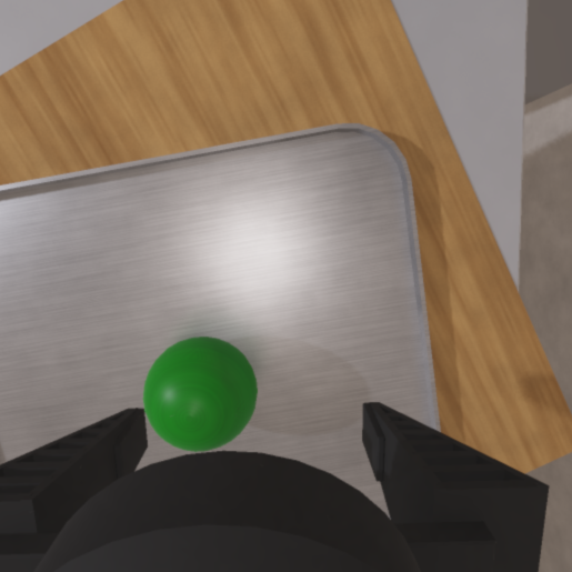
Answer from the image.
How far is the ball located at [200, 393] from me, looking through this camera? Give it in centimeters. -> That's 22.0 cm.
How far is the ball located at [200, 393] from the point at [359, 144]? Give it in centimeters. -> About 17.4 cm, straight-line.
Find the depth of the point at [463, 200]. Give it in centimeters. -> Depth: 26.9 cm.
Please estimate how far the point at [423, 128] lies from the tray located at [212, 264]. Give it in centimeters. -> Straight line: 15.7 cm.
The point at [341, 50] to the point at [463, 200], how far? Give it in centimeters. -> About 11.9 cm apart.
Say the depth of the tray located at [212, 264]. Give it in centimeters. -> Looks like 27.2 cm.
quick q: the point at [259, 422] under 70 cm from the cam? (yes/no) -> yes
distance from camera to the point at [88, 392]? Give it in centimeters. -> Around 28.7 cm.
